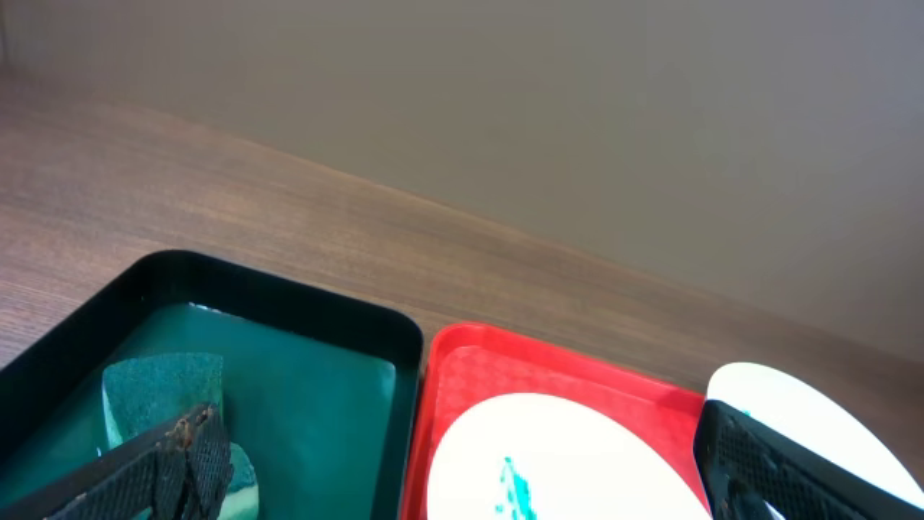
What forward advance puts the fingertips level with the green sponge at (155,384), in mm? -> roughly 108 mm
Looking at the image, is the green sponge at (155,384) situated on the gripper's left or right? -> left
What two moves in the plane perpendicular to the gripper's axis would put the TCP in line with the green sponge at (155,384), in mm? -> left by 151 mm; down by 84 mm
